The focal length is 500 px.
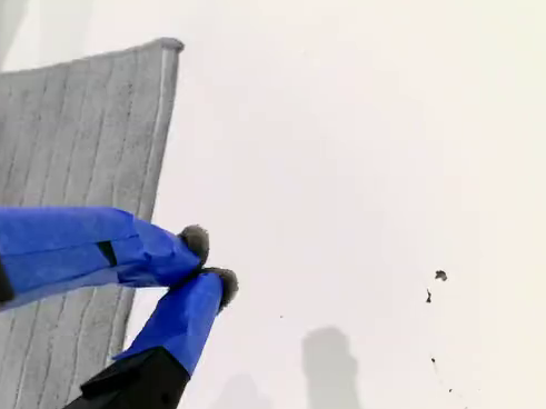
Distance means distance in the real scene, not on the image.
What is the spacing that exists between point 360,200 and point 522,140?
60 mm

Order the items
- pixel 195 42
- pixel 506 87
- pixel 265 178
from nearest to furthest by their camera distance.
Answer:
pixel 506 87, pixel 265 178, pixel 195 42

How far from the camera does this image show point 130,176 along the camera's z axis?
0.306m

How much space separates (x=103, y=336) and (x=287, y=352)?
12.4 cm

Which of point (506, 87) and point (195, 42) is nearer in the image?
point (506, 87)

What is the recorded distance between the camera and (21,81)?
17.49 inches

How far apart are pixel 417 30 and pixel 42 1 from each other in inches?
14.65

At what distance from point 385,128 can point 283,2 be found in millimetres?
99

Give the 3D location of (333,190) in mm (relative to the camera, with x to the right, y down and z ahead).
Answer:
(25, -6, 214)

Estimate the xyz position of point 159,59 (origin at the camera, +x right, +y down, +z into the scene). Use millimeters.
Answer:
(-71, -91, 317)

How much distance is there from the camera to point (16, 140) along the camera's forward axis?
1.383 ft

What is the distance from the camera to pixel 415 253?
18.5cm

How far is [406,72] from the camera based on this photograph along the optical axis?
0.207m

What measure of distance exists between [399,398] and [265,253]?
0.084m

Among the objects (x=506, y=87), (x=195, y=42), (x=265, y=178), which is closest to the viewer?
(x=506, y=87)

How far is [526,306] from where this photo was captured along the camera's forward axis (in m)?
0.159

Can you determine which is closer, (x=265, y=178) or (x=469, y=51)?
(x=469, y=51)

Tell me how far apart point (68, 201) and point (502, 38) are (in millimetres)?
278

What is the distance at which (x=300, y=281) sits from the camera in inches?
8.30

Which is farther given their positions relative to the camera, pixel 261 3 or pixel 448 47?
pixel 261 3

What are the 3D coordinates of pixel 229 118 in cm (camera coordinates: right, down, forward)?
(-2.3, -4.5, 26.4)

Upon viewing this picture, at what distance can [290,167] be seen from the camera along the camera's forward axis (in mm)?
231

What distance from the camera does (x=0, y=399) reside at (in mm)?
322
